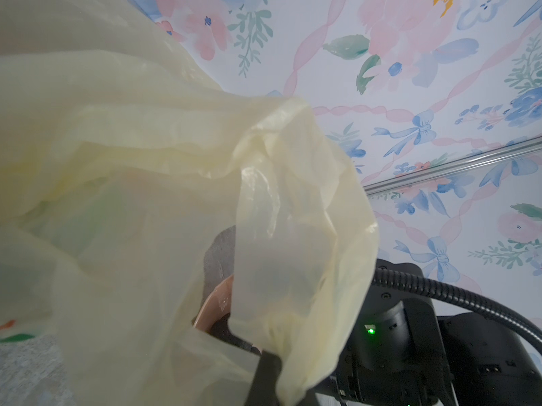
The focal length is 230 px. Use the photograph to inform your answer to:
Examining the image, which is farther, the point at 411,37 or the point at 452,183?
the point at 452,183

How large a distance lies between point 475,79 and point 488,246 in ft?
1.598

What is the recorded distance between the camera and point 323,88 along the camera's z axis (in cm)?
51.9

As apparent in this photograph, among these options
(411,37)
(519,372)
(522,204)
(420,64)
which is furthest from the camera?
(522,204)

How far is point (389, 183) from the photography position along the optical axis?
2.891 feet

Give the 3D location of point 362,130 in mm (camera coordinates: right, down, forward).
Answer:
(263, -196, 642)

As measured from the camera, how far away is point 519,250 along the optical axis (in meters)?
0.637

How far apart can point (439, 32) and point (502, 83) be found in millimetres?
253

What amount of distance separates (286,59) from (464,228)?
764mm

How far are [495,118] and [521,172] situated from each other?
0.237 metres

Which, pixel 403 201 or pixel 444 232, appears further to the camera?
pixel 403 201

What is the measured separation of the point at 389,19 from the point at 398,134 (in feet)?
1.097

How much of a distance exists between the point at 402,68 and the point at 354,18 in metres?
0.165

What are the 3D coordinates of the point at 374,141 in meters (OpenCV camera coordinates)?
(0.319, -0.177, 0.685)

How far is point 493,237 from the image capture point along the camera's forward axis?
679mm

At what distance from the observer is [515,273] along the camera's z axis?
2.051 ft

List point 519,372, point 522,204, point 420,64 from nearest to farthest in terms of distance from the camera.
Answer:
point 519,372, point 420,64, point 522,204

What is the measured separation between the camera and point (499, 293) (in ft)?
2.067

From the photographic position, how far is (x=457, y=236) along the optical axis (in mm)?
730

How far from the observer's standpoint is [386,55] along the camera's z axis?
45.4cm

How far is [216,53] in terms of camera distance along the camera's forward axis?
0.439m

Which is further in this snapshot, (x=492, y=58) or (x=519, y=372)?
(x=492, y=58)

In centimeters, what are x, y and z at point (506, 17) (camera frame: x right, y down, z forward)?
(43.3, -32.0, 39.7)
